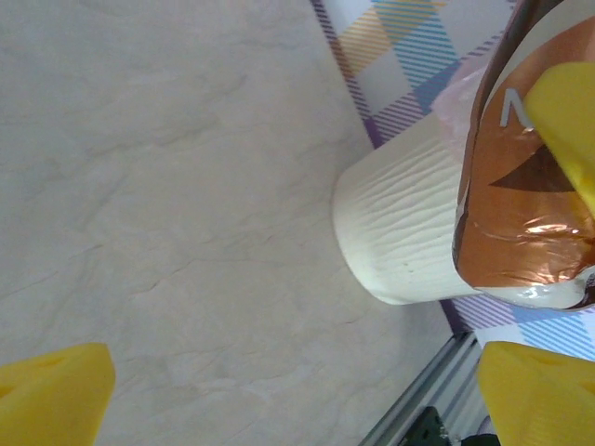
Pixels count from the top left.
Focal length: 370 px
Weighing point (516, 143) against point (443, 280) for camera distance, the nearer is point (516, 143).
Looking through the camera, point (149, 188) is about 333 mm away.
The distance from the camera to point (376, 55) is 674 mm.
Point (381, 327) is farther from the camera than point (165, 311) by 181 mm.
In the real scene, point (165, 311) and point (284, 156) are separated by 249 mm, point to point.
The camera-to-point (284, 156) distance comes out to 470 mm.
